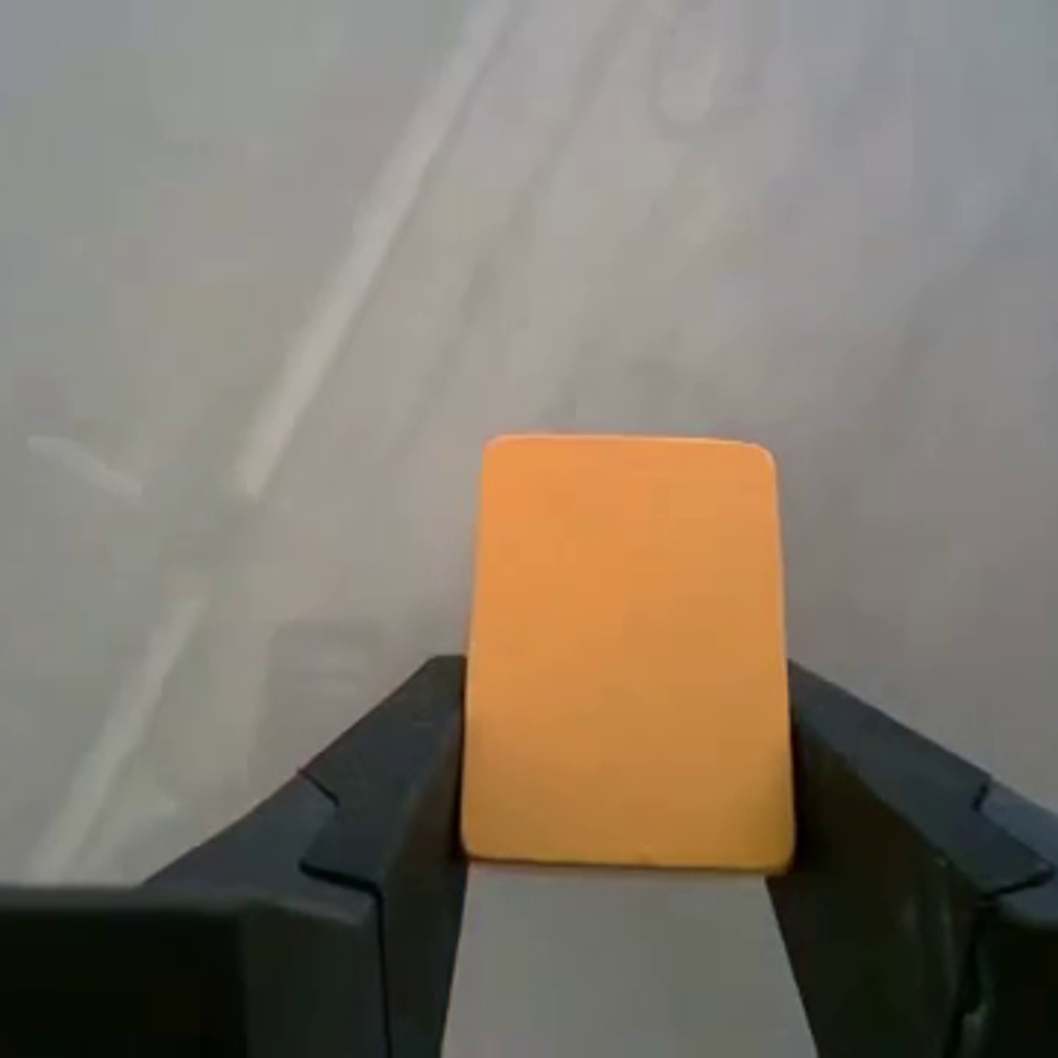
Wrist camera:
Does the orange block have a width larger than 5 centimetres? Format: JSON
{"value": false}
